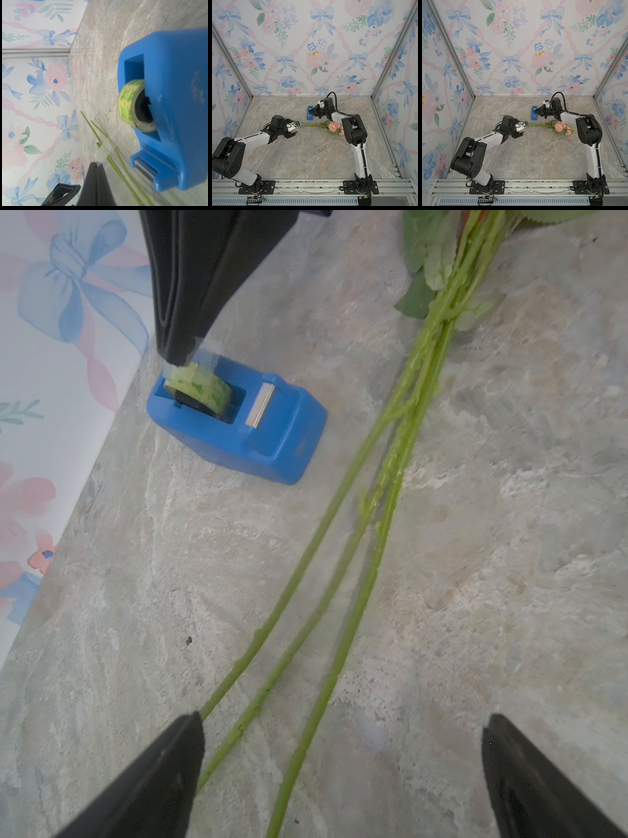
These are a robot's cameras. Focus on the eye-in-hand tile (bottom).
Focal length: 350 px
1. What's farther from the viewpoint: the spot at 274,711 or the tape at 199,387?
the tape at 199,387
2. Which is farther from the spot the photo was taken from, the spot at 410,479 or the spot at 177,380?
the spot at 177,380
3. Any idea how far the spot at 77,785 is from the tape at 199,387?
26.5 centimeters
4. Report the depth value at the spot at 161,424.
24.0 centimeters
